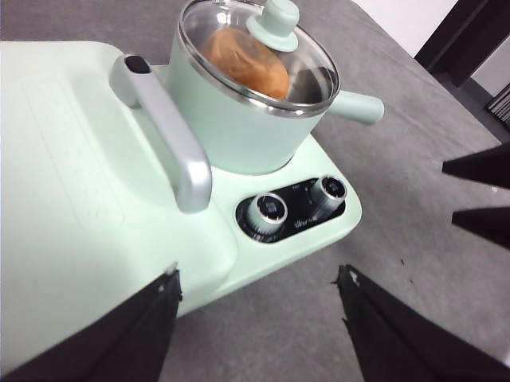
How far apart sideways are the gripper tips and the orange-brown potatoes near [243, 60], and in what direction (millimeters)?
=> Left 17 millimeters.
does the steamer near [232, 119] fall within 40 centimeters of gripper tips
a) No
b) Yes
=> b
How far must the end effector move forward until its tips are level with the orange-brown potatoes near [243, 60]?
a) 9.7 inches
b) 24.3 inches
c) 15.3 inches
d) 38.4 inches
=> a
